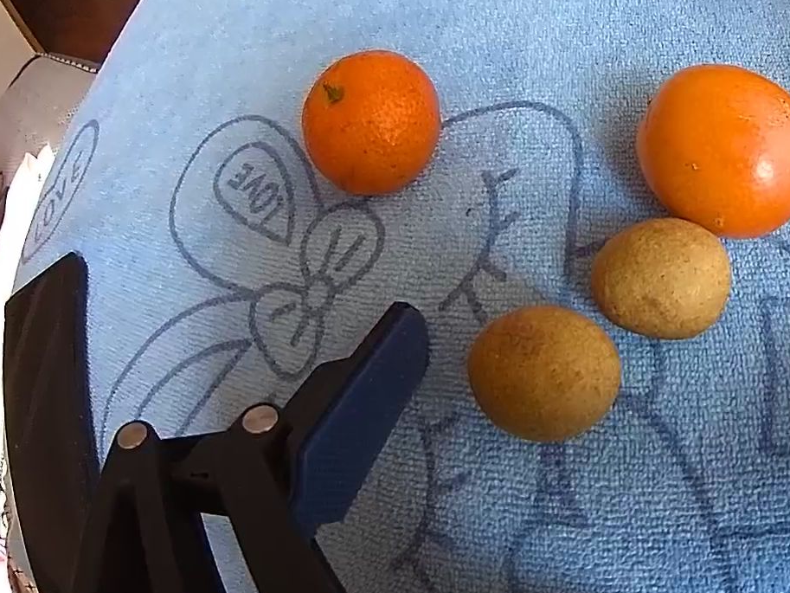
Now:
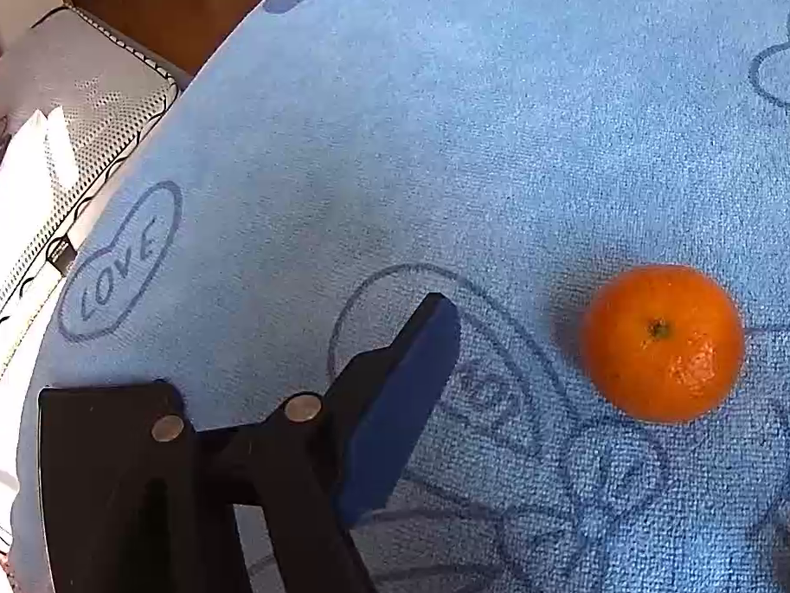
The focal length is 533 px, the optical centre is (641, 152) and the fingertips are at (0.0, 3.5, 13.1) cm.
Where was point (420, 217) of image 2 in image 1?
[245, 83]
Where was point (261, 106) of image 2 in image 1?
[153, 43]
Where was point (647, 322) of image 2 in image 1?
[325, 90]
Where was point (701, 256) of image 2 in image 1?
[443, 58]
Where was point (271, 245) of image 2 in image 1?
[148, 136]
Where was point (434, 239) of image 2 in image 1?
[252, 96]
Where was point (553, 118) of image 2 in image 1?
out of view
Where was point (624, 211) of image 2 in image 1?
[388, 37]
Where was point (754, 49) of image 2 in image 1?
out of view
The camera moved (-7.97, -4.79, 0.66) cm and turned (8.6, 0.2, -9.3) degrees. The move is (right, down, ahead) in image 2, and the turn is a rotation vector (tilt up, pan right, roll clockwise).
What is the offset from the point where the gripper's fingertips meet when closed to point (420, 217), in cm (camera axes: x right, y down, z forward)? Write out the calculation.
Same point in image 1: (245, 83)
Lens distortion: too large to triangulate
Depth by eye ~ 16.2 cm
Right of the camera ~ -7.2 cm
Down from the camera ~ 2.1 cm
From the fingertips = (right, down, depth) - fingertips = (-7.2, 2.1, 16.2) - (0.0, 3.5, 13.1) = (-7.2, -1.4, 3.1) cm
If I closed now, would that point be between the fingertips? no
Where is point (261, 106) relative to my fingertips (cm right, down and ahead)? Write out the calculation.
Same point in image 1: (153, 43)
Lens distortion: too large to triangulate
Depth by eye ~ 18.5 cm
Right of the camera ~ -16.2 cm
Down from the camera ~ -1.9 cm
From the fingertips = (right, down, depth) - fingertips = (-16.2, -1.9, 18.5) - (0.0, 3.5, 13.1) = (-16.2, -5.4, 5.4) cm
If I closed now, would that point be between the fingertips? no
